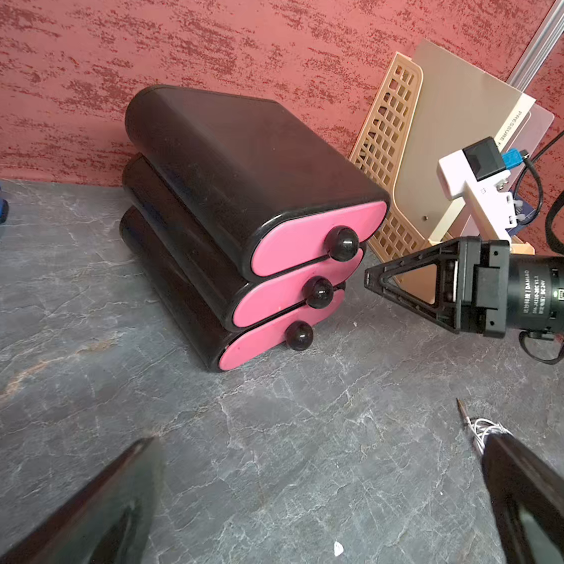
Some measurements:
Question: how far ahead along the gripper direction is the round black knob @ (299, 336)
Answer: The round black knob @ (299, 336) is 22.7 cm ahead.

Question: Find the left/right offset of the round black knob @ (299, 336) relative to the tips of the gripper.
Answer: From here, 2.6 cm to the left.

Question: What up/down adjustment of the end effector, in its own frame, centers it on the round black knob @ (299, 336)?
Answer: For the arm to point straight at the round black knob @ (299, 336), its up/down shift in the tool frame is 14.4 cm down.

